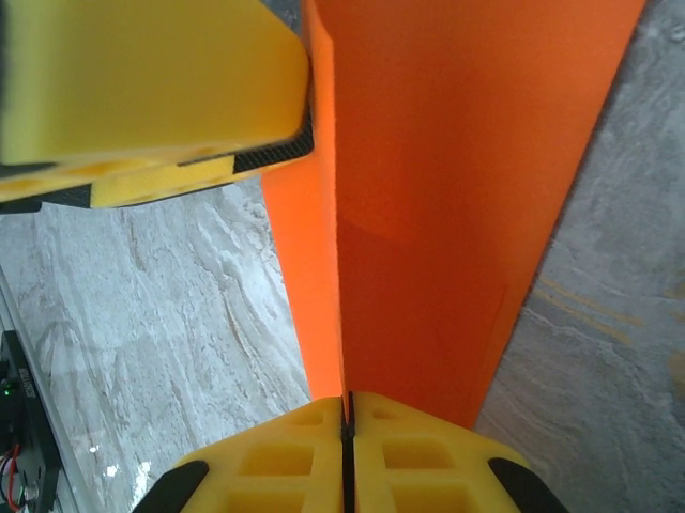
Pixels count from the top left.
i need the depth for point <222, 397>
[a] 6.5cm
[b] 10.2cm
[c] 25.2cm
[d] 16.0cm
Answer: d
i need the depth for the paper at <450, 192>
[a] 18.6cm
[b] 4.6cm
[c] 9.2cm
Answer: c
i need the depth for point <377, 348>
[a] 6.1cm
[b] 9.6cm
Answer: b
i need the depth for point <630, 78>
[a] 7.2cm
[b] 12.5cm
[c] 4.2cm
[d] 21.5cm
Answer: a
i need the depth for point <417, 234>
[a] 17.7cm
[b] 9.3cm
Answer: b
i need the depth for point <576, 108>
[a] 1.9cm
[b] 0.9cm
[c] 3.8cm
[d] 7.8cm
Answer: d
